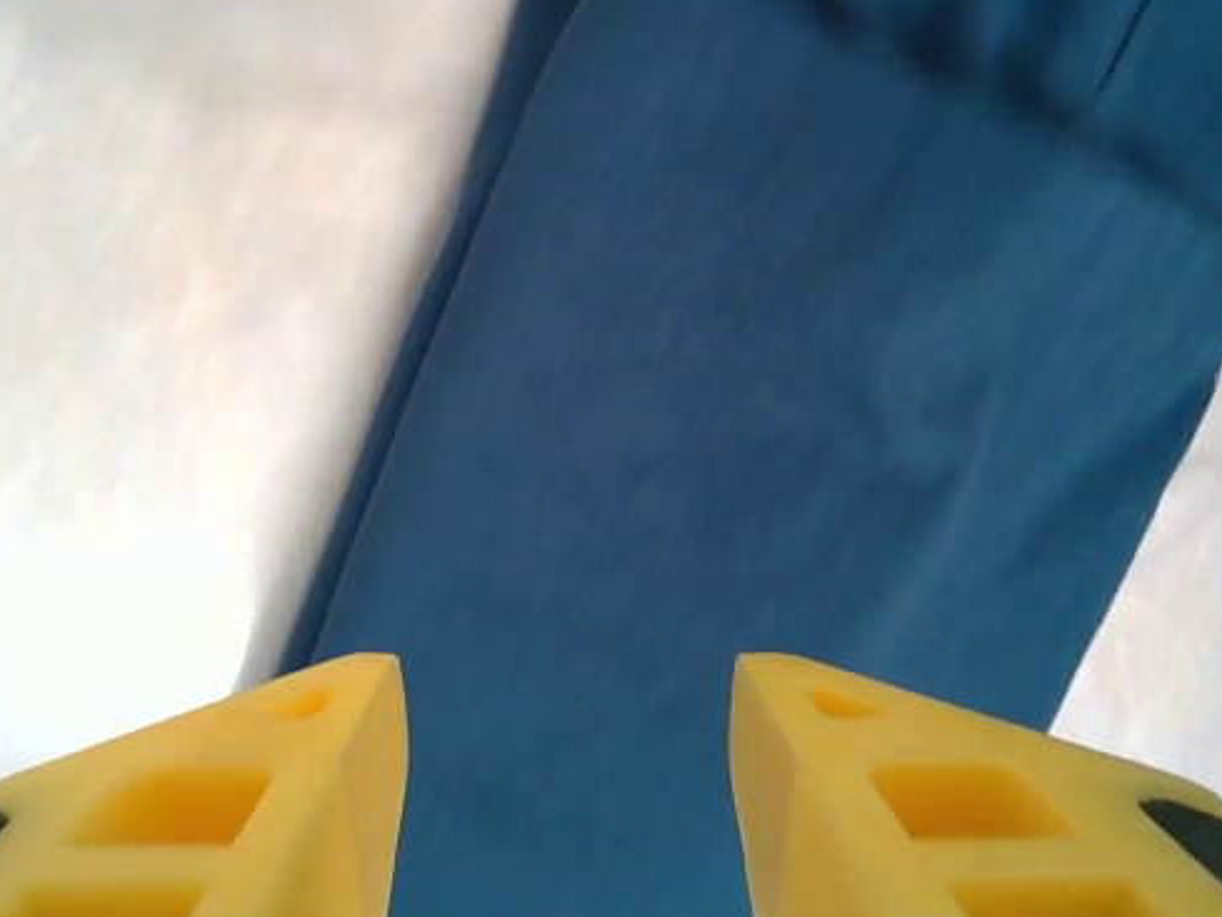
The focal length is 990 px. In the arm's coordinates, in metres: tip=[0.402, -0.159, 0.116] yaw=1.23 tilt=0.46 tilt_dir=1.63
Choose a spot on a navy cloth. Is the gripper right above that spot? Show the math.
Navy cloth: at (928, 51)
Where the gripper would land: (345, 398)
Offset right in the picture ≈ 0.120 m
Offset up in the picture ≈ 0.060 m
Picture right, in the arm's axes = (cos(yaw), sin(yaw)) = (cos(1.23), sin(1.23)) = (0.334, 0.942)
Picture up, in the arm's axes = (-sin(yaw), cos(yaw)) = (-0.942, 0.334)
Move = offset right × picture right + offset up × picture up = 0.120 × (0.334, 0.942) + 0.060 × (-0.942, 0.334) = (-0.016, 0.133) m
New position = tip + move = (0.402, -0.159) + (-0.016, 0.133) = (0.386, -0.026) m
Length of the move = √((-0.016)² + 0.133²) = 0.134 m
Lined up (within 0.02 m)? 0.134 ≥ 0.02, so no
